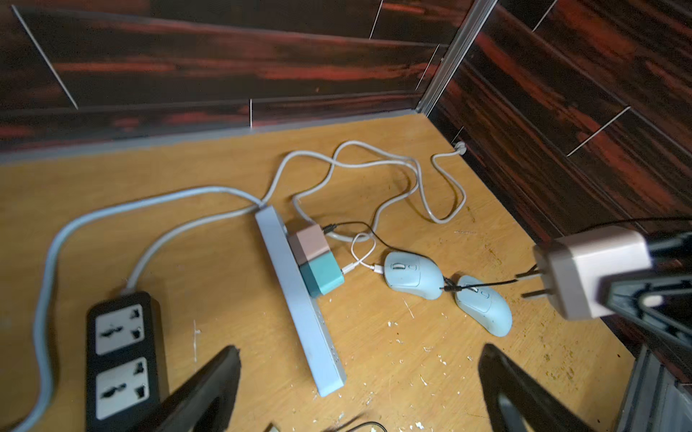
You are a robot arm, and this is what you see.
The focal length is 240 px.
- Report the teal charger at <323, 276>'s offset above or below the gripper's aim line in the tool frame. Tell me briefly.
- It's 103 millimeters down in the gripper's frame.
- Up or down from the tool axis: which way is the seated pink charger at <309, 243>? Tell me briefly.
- Move down.
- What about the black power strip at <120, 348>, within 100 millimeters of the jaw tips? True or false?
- False
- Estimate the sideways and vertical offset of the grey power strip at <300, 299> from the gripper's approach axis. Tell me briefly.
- You'd move 63 millimeters to the left and 116 millimeters down.
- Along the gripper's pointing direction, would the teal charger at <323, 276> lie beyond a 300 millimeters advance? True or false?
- False
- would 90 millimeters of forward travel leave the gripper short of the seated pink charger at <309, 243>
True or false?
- True
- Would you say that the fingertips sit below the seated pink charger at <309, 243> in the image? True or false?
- True.
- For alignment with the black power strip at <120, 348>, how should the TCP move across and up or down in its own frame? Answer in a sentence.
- Move the gripper 215 millimeters to the left and 111 millimeters down.
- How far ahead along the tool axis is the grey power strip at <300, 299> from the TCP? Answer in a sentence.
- Measured along the approach axis, the fingertips are short of the grey power strip at <300, 299> by 148 millimeters.
